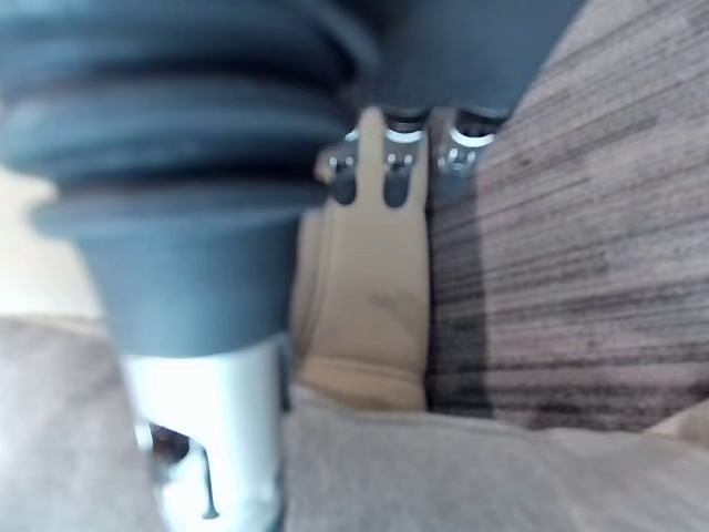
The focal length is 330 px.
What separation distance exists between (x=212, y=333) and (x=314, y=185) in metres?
0.035

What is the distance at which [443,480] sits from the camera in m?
0.120

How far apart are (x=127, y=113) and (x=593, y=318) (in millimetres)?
318

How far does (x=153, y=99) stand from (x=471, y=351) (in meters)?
0.335

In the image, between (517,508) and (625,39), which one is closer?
(517,508)

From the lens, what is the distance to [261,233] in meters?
0.063

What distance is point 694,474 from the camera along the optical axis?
0.389 ft

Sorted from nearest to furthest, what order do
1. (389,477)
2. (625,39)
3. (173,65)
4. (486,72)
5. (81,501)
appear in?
(173,65), (486,72), (81,501), (389,477), (625,39)

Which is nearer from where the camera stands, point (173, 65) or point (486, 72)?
point (173, 65)

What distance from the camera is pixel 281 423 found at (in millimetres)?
83

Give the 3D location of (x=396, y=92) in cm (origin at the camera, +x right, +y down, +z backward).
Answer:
(1.2, -4.3, -7.9)

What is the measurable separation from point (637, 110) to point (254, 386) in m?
0.379

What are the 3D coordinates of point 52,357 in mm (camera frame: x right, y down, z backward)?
(-124, 34, -140)

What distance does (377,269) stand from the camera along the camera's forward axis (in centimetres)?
33.8

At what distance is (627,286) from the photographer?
253 mm

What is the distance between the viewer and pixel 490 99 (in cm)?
7.9

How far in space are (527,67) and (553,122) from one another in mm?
323

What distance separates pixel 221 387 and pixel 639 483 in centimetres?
14.9

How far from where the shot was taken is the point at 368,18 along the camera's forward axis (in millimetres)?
51

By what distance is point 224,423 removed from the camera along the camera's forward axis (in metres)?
0.073

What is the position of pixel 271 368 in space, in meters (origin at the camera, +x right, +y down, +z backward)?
(-0.016, 0.020, -0.075)

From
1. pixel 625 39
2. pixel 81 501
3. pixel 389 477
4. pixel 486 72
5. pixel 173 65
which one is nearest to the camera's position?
pixel 173 65

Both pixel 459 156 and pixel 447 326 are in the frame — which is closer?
pixel 459 156
